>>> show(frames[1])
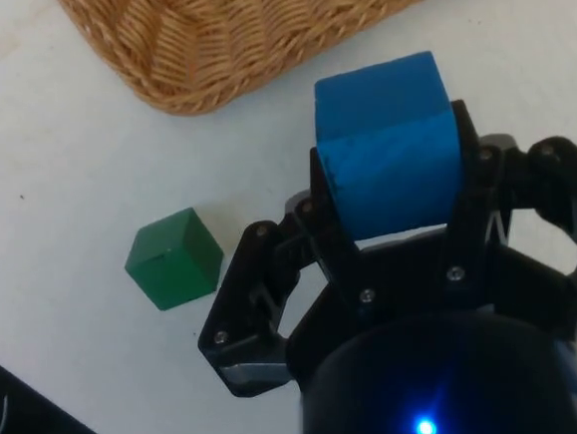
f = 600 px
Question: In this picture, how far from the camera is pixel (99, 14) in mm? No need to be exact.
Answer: Its depth is about 332 mm.

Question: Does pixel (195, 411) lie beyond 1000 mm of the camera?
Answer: nope

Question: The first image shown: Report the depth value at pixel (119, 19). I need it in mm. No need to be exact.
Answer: 345 mm from the camera.

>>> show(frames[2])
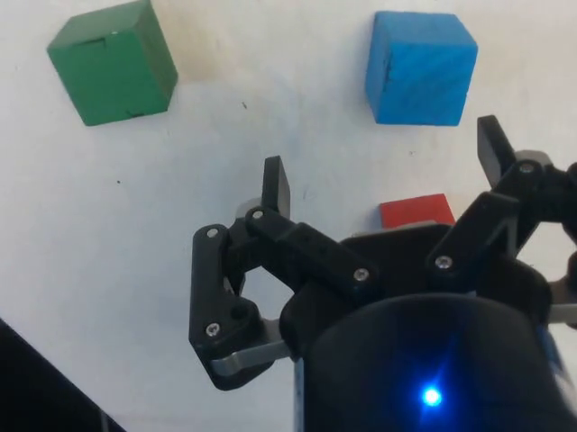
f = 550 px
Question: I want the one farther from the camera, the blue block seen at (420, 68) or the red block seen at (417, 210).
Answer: The red block is deeper.

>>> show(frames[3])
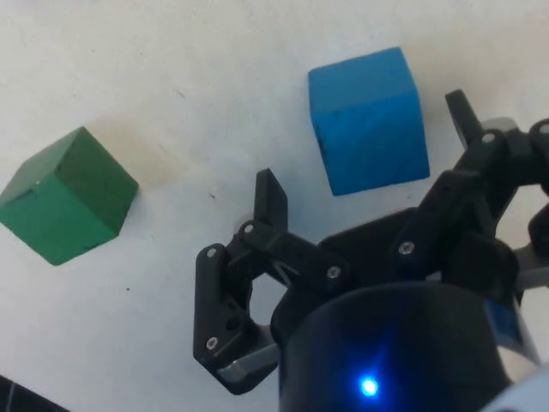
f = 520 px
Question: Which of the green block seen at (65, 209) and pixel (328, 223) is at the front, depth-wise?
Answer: Pretty sure it's the green block seen at (65, 209).

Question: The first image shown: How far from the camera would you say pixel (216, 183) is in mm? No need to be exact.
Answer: 458 mm.

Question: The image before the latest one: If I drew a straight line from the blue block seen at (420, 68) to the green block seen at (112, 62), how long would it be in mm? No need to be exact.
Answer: Just about 166 mm.

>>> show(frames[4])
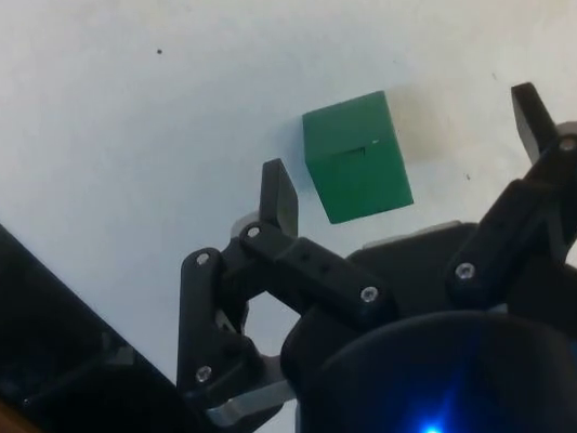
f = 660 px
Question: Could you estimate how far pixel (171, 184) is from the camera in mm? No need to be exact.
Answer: 426 mm or so.

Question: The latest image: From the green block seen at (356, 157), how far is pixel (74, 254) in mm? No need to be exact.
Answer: Close to 227 mm.

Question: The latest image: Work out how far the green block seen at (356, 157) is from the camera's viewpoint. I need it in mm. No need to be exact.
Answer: I'd estimate 354 mm.

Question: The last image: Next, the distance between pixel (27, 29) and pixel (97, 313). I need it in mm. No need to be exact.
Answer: ~227 mm

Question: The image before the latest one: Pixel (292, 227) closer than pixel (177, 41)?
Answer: nope

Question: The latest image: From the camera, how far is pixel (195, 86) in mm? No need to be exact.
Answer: 382 mm or so.

